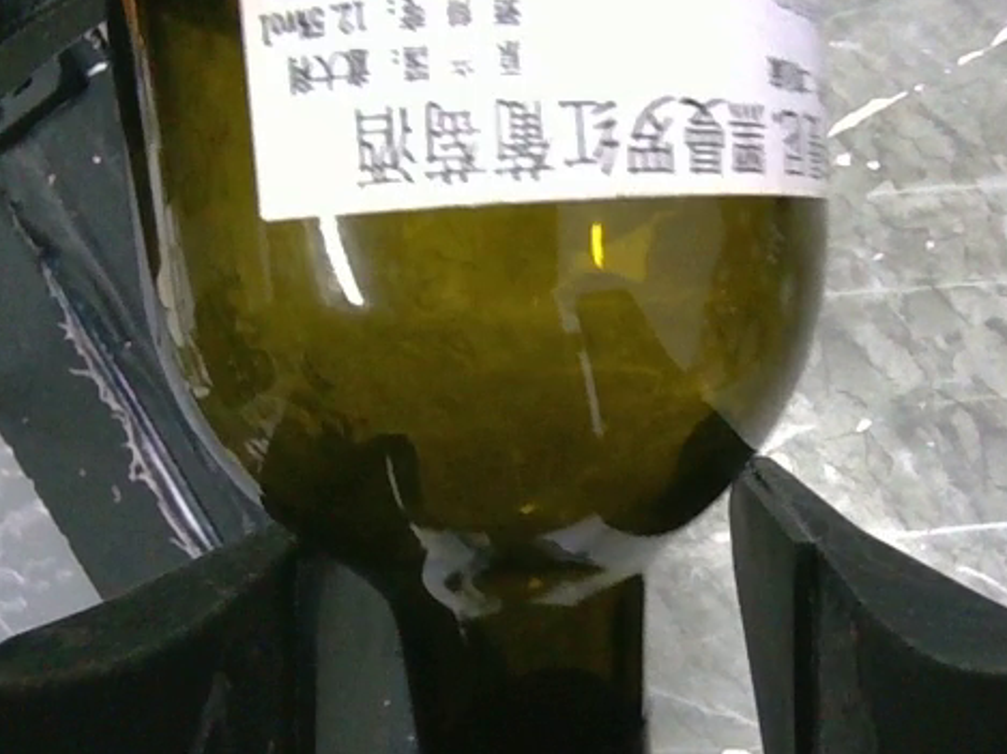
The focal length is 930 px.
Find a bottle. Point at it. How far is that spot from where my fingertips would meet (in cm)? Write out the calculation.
Where the fingertips would meet: at (573, 471), depth ≈ 14.9 cm
Bottle: at (469, 41), depth ≈ 8.0 cm
Forward = object depth - fingertip depth = 8.0 - 14.9 = -6.9 cm
Right of the fingertips ≈ -0.6 cm
Down from the fingertips ≈ -4.6 cm
Distance = √(forward² + right² + down²) = √((-6.9)² + (-0.6)² + (-4.6)²) = 8.3 cm
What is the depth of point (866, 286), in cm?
28.2
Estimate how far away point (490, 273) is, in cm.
8.2
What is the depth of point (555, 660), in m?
0.10
